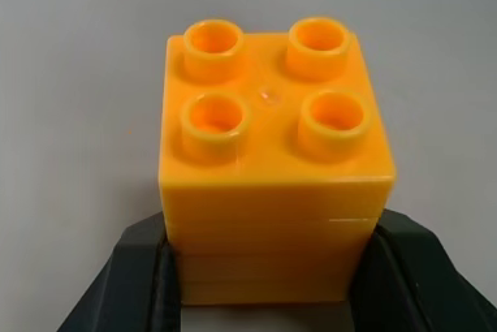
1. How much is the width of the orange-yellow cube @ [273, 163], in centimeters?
3.3 cm
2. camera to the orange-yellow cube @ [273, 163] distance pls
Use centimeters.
7.1 cm
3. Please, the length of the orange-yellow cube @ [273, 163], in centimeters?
4.8 cm
